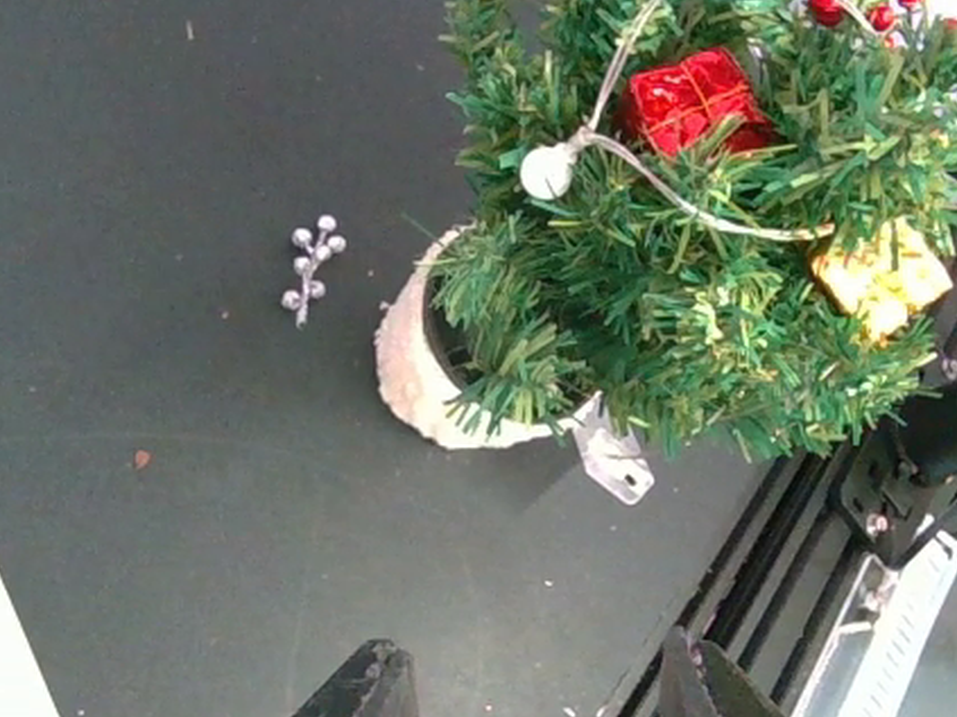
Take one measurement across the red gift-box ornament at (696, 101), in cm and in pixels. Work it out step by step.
Physical size ≈ 3.8 cm
Opposite edges: (620, 106), (751, 99)
Apparent size = √((751 − 620)² + (106 − 99)²) = 131 px
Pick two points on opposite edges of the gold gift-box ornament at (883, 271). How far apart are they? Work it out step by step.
Physical size ≈ 3.3 cm
Opposite edges: (837, 307), (924, 241)
Apparent size = √((924 − 837)² + (307 − 241)²) = 109 px
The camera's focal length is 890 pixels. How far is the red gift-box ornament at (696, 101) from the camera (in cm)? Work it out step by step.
Distance = focal length × physical size / apparent size = 890 × 3.8 / 131 = 25.8 cm
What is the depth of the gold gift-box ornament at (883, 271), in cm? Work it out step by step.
Distance = focal length × physical size / apparent size = 890 × 3.3 / 109 = 26.9 cm
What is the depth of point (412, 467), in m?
0.428
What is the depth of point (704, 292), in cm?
24.0
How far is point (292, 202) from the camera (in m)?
0.437
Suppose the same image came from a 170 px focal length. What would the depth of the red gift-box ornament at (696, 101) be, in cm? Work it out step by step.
Distance = focal length × physical size / apparent size = 170 × 3.8 / 131 = 4.9 cm
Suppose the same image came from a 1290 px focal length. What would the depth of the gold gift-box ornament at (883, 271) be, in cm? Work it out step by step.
Distance = focal length × physical size / apparent size = 1290 × 3.3 / 109 = 39.1 cm
